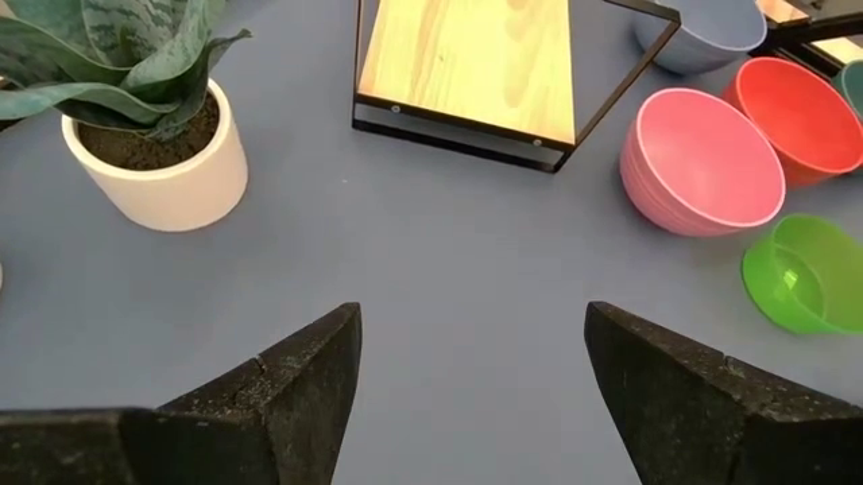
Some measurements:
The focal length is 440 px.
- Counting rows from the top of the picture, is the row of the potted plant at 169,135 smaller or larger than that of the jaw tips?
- smaller
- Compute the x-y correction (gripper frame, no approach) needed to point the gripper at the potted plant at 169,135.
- left by 17.1 centimetres, up by 3.0 centimetres
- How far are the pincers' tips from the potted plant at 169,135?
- 24.4 centimetres
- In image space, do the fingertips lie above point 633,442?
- yes
